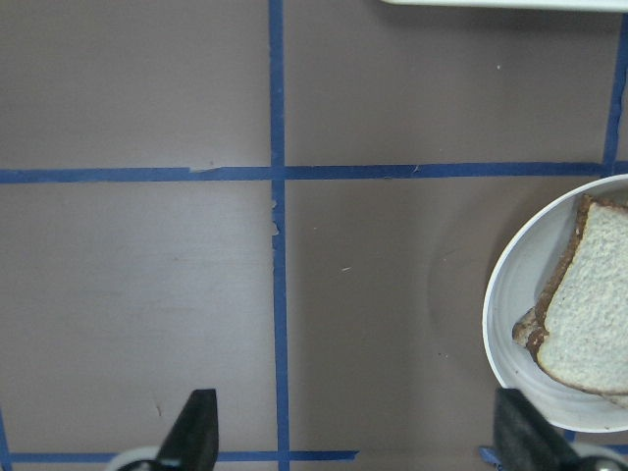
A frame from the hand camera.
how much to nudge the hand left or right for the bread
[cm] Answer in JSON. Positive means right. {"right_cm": 17.0}
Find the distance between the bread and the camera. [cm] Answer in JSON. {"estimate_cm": 32.3}
